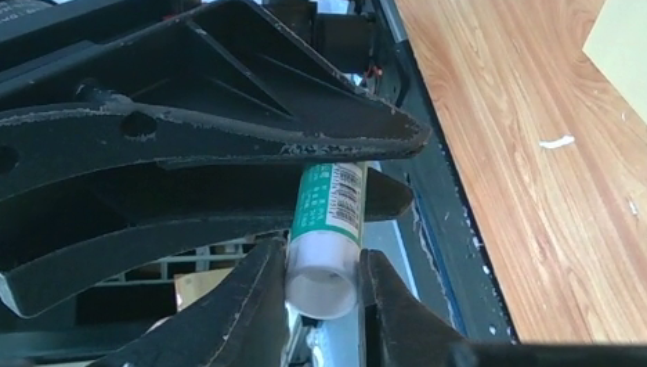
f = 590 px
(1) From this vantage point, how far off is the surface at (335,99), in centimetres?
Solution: Roughly 18.1 centimetres
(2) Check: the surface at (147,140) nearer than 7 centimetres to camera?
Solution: No
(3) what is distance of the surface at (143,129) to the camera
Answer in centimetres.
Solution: Roughly 15.6 centimetres
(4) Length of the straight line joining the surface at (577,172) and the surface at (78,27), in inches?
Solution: Roughly 10.5 inches
